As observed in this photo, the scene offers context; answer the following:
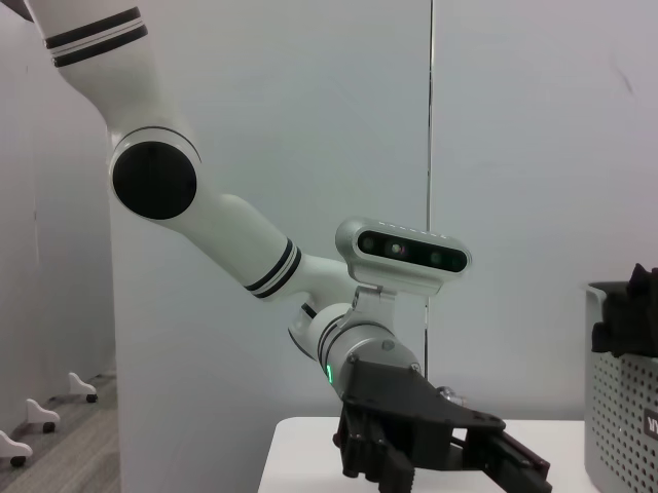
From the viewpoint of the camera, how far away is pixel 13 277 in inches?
104.98

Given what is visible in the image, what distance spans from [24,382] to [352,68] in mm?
2591

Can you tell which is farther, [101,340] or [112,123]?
[101,340]

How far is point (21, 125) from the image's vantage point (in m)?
2.650

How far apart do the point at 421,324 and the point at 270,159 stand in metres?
0.289

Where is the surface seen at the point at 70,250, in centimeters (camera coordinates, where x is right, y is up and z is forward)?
(-126.6, -1.0, 299.2)

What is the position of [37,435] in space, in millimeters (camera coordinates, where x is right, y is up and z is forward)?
(-1269, -801, 2675)

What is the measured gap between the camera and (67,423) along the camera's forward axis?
9.276 ft

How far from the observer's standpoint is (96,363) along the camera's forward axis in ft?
10.996

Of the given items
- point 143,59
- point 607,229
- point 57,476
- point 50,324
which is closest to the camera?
point 143,59

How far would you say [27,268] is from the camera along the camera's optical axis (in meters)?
2.764

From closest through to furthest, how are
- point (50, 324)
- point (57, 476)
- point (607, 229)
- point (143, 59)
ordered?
point (143, 59)
point (607, 229)
point (57, 476)
point (50, 324)

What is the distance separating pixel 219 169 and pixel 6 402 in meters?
2.344

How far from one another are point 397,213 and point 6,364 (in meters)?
2.409

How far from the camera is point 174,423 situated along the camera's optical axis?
83.0 centimetres

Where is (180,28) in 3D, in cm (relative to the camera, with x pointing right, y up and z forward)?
(-19.3, 27.3, 77.8)

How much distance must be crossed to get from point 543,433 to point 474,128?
38.5cm

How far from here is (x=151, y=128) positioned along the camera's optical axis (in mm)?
445

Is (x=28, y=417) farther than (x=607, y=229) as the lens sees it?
Yes

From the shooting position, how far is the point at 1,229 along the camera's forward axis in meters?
2.534

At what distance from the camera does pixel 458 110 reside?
0.776 m

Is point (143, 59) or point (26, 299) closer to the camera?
point (143, 59)

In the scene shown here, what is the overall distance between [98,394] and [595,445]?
3.021m
